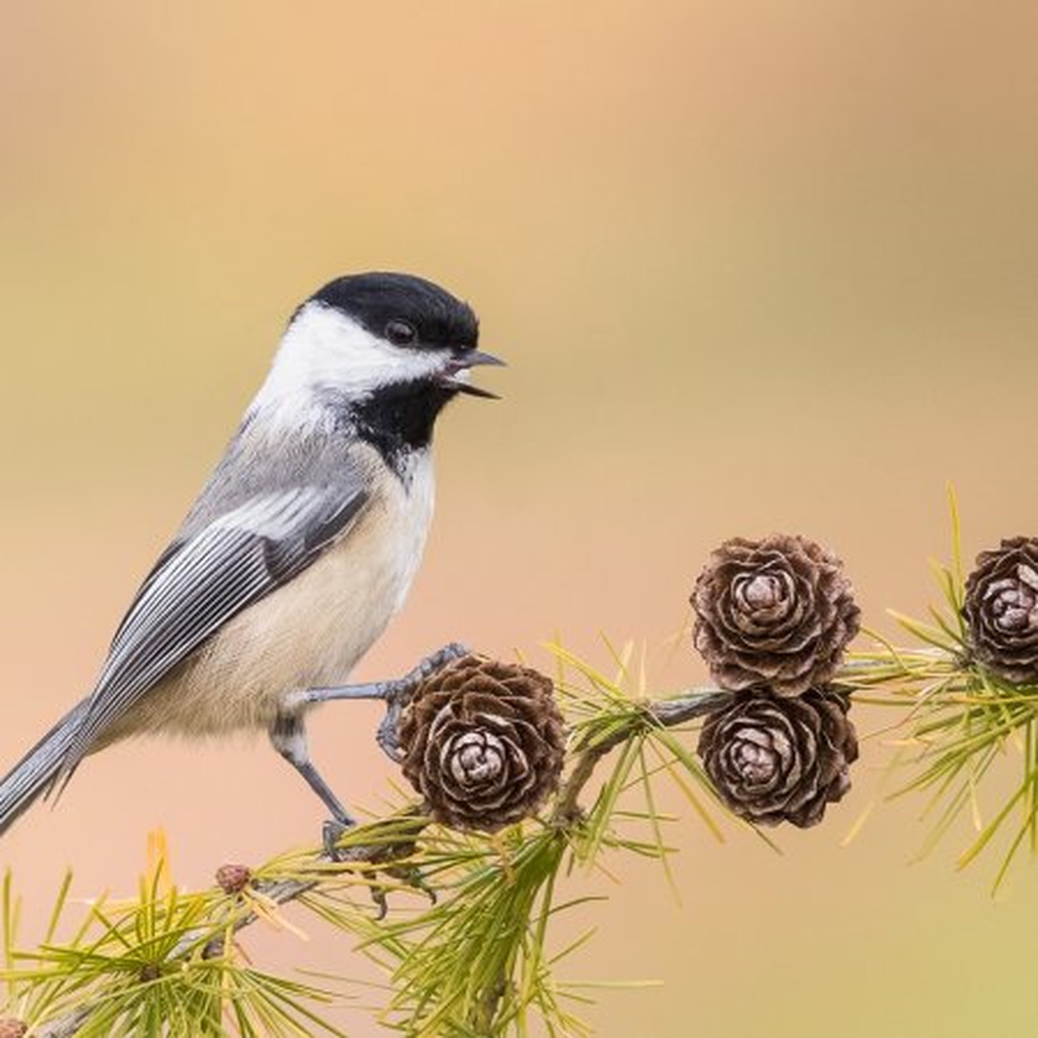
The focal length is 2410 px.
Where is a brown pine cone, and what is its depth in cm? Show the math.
Location: (483, 743)
Edges: (478, 829), (487, 660)
Apparent span = √((487 − 478)² + (829 − 660)²) = 169 px
Real span ≈ 2.4 cm
Depth = focal length × real span ÷ apparent span = 2410 × 2.4 ÷ 169 = 34.2 cm
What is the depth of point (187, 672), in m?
0.494
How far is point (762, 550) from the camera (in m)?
0.342
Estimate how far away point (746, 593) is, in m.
0.338
